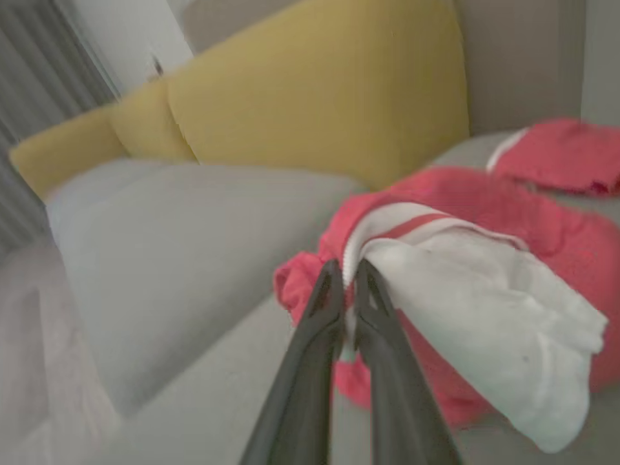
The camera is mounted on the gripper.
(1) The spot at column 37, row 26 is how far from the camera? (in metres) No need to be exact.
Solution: From where the picture was taken, the spot at column 37, row 26 is about 2.74 metres away.
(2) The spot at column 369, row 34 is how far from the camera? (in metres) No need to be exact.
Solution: From where the picture was taken, the spot at column 369, row 34 is about 0.55 metres away.
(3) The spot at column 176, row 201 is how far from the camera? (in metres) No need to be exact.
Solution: From where the picture was taken, the spot at column 176, row 201 is about 0.86 metres away.
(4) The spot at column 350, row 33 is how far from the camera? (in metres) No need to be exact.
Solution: From where the picture was taken, the spot at column 350, row 33 is about 0.56 metres away.
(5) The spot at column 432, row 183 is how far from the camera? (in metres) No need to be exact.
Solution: From where the picture was taken, the spot at column 432, row 183 is about 0.16 metres away.
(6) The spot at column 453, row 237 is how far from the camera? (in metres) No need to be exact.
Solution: From where the picture was taken, the spot at column 453, row 237 is about 0.12 metres away.
